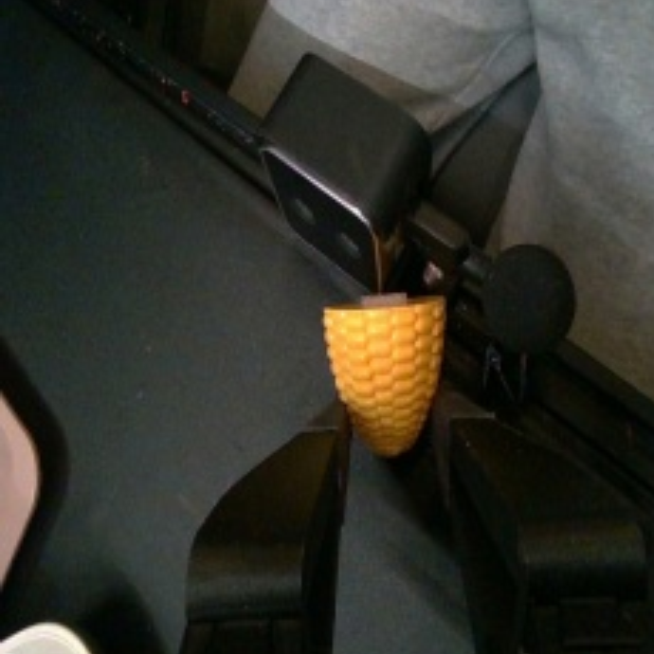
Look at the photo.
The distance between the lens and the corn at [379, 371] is 121 mm.
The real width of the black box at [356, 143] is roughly 46 mm.
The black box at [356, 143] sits 121 mm from the camera.
